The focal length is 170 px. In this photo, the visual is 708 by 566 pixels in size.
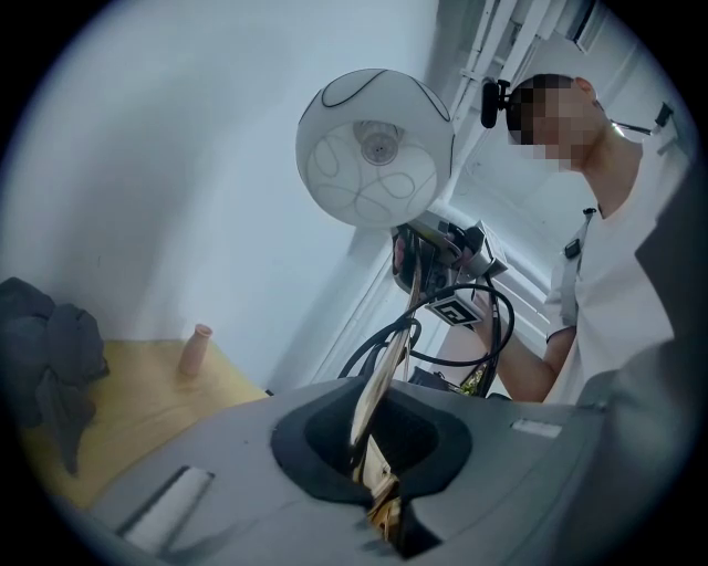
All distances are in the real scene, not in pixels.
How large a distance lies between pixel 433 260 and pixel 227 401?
55.3 cm

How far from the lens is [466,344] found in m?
1.70

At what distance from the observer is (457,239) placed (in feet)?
0.66

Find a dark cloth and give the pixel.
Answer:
(50,365)

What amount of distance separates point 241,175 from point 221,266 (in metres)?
0.27

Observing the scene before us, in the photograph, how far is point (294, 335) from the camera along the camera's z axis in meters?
1.29

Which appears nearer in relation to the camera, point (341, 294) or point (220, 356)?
point (220, 356)

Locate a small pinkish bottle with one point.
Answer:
(197,347)

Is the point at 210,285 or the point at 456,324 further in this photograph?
the point at 210,285

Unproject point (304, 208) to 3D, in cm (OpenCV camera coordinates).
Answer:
(-22.2, -32.1, 65.9)

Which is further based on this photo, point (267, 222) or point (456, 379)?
point (456, 379)

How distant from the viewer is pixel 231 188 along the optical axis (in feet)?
1.08

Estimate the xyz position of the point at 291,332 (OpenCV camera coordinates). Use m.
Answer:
(-0.500, 0.372, 1.202)

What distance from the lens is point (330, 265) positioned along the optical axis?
1.26m

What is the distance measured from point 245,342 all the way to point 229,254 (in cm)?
49.6

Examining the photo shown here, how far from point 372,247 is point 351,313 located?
0.67 meters

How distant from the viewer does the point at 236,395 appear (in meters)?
0.35

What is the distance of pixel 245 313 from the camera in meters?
0.63

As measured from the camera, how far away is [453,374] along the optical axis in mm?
1788
